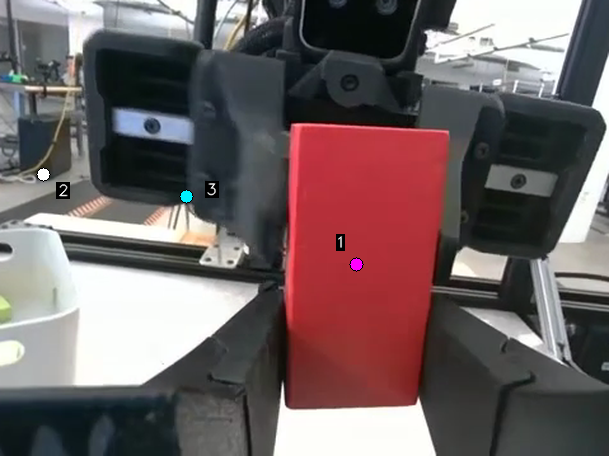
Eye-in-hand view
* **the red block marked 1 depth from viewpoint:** 85 millimeters
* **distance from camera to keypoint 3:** 155 millimeters
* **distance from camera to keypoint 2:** 3943 millimeters
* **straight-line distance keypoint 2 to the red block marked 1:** 4629 millimeters
